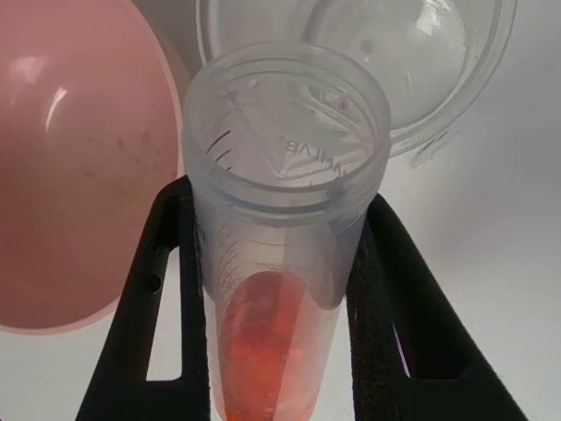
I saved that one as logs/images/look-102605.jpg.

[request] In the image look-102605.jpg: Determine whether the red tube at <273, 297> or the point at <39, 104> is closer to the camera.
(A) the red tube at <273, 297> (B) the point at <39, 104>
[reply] A
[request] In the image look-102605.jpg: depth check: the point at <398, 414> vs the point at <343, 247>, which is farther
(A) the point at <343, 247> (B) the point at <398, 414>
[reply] A
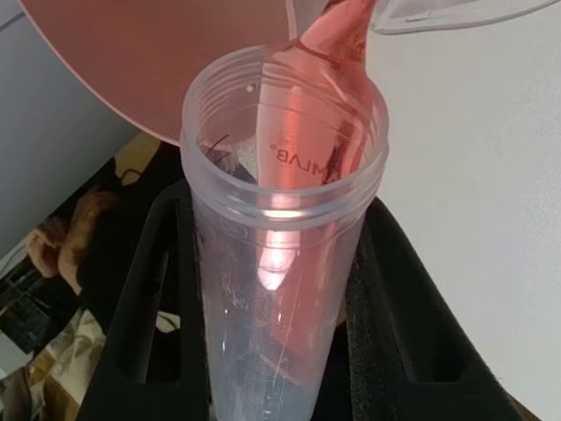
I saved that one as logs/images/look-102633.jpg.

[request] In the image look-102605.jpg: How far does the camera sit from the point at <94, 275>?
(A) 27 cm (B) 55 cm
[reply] A
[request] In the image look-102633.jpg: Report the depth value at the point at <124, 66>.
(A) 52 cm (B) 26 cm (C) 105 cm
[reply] B
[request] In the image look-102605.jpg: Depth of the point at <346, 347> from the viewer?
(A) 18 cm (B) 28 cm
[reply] B
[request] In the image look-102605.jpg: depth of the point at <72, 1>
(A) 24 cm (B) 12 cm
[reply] A
